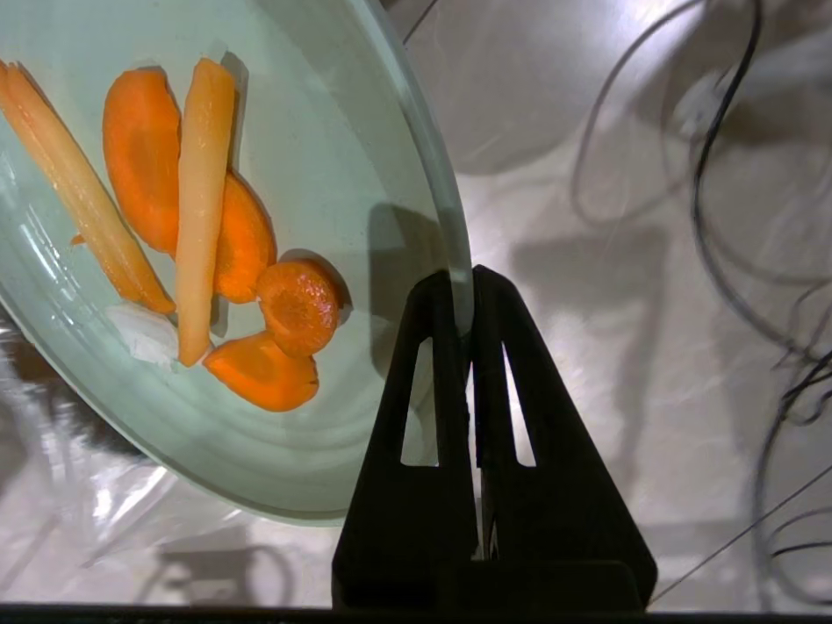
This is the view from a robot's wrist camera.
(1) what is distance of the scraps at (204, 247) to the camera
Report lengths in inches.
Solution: Approximately 6 inches
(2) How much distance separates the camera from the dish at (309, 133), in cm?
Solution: Approximately 14 centimetres
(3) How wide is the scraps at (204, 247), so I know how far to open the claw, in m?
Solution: Approximately 0.01 metres
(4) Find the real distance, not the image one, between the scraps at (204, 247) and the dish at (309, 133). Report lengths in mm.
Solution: Approximately 43 millimetres
